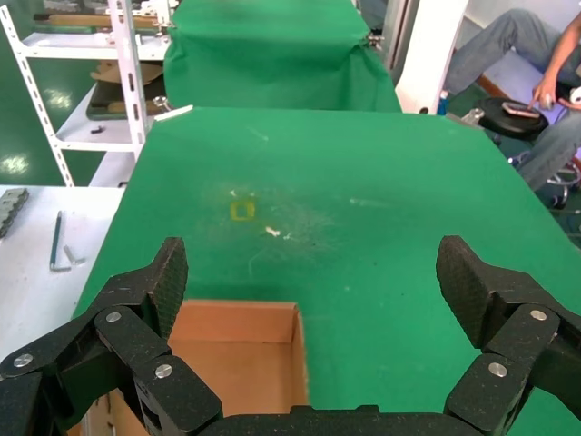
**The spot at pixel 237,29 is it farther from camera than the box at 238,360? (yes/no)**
yes

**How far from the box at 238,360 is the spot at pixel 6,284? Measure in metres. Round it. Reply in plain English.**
The distance of the spot at pixel 6,284 from the box at 238,360 is about 0.39 metres.

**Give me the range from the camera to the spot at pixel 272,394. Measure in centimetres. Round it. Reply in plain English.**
The spot at pixel 272,394 has a depth from the camera of 34 centimetres.

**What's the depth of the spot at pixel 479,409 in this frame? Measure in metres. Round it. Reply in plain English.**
The range from the camera to the spot at pixel 479,409 is 0.08 metres.

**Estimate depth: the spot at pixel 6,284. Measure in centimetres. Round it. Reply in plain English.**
The camera sees the spot at pixel 6,284 at a depth of 54 centimetres.

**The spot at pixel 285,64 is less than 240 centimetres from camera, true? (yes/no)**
yes

